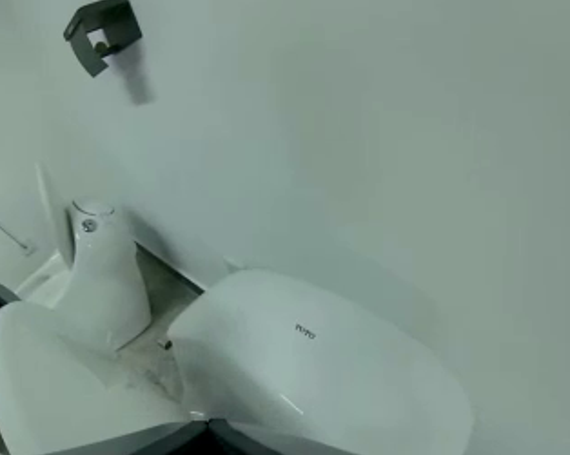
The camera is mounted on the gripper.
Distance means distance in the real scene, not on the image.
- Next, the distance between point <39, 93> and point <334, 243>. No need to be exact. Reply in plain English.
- Measured in 3D, the distance from point <39, 93> to point <334, 243> is 62 inches.
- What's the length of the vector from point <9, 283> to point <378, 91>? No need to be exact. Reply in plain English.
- Point <9, 283> and point <378, 91> sit about 75 inches from each other.
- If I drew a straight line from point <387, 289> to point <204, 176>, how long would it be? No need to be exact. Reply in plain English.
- Between point <387, 289> and point <204, 176>, the distance is 18 inches.
